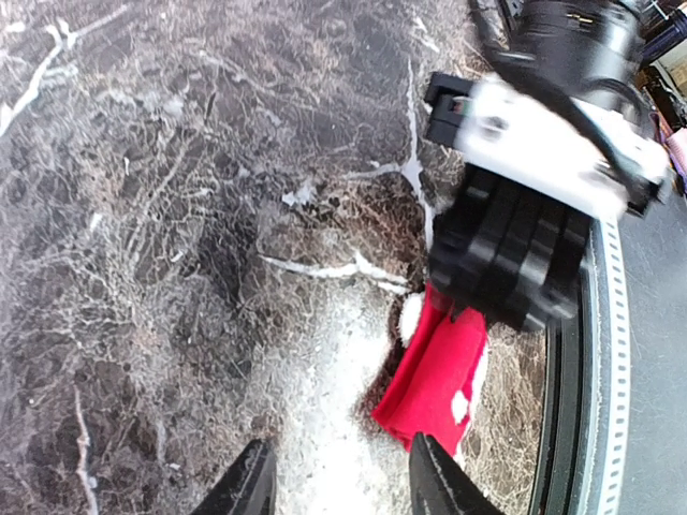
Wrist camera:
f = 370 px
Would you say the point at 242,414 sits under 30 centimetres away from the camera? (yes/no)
Yes.
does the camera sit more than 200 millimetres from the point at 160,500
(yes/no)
No.
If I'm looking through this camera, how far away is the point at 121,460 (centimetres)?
Roughly 11.1 centimetres.
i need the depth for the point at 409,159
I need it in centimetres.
The camera is 20.4 centimetres from the point at 409,159.
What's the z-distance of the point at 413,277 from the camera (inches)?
About 7.1 inches from the camera.
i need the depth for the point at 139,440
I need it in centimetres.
Roughly 11.6 centimetres from the viewpoint.
